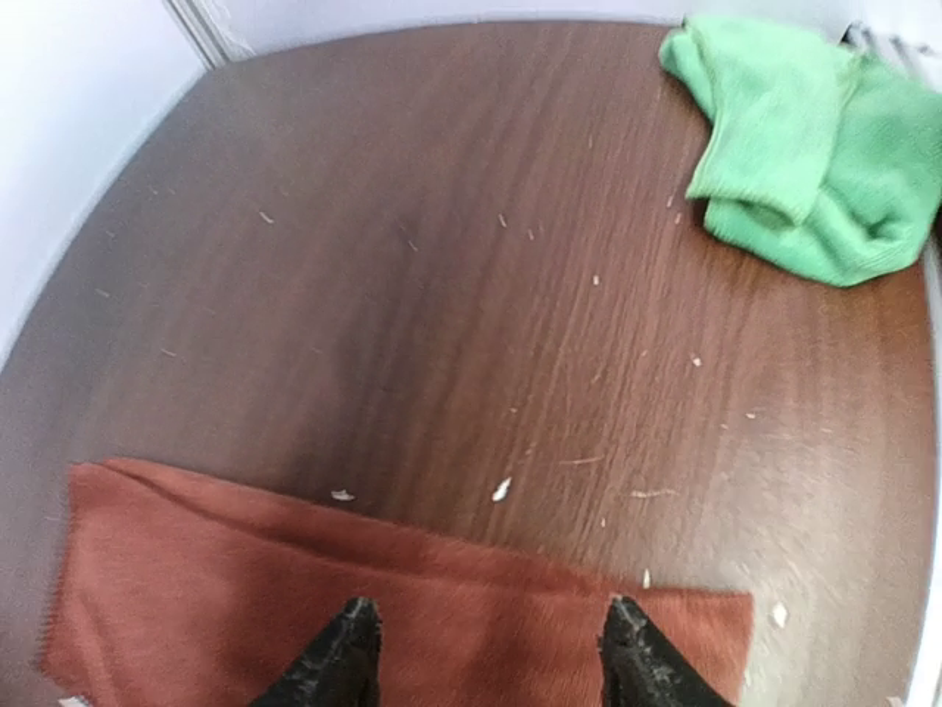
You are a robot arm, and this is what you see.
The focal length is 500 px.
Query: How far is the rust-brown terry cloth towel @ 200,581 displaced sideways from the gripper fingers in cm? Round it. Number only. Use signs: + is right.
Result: -14
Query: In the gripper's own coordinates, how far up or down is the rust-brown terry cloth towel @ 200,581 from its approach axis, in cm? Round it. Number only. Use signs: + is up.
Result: -9
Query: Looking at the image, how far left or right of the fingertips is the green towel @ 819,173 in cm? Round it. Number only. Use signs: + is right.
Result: +15
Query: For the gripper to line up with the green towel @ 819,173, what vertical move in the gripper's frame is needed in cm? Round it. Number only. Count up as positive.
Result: +9
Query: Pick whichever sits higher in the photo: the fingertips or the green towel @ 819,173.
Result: the green towel @ 819,173
